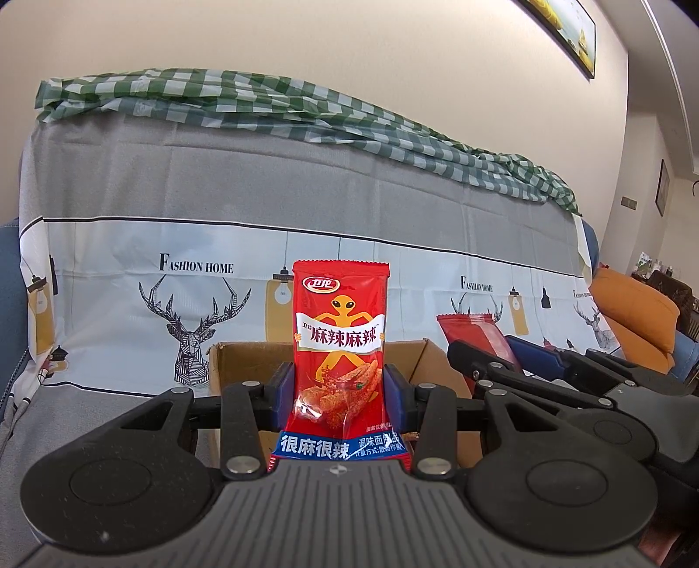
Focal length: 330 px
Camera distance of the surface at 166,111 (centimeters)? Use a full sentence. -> The camera is separated from the surface at 166,111 by 39.8 cm.
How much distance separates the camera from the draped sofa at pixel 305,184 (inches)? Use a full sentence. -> The z-distance from the camera to the draped sofa at pixel 305,184 is 21.5 in.
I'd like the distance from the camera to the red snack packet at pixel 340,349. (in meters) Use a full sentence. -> In camera coordinates, the red snack packet at pixel 340,349 has a depth of 0.153 m.
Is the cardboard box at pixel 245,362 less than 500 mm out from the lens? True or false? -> True.
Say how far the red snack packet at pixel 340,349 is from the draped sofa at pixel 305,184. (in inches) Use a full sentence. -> Measured in 3D, the distance from the red snack packet at pixel 340,349 to the draped sofa at pixel 305,184 is 17.8 in.
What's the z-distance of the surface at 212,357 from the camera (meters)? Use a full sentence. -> The camera is separated from the surface at 212,357 by 0.281 m.
